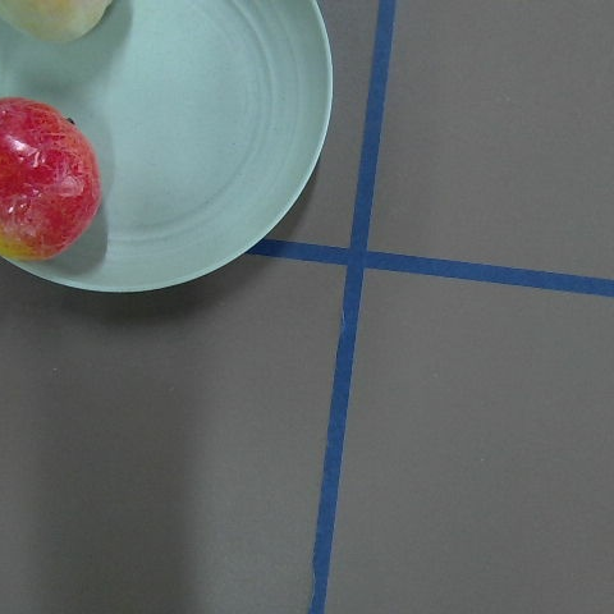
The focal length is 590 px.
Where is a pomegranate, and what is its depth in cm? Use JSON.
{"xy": [19, 178], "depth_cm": 27.3}
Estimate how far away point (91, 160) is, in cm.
29.9
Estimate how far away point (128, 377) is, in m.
0.350
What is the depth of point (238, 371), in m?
0.351
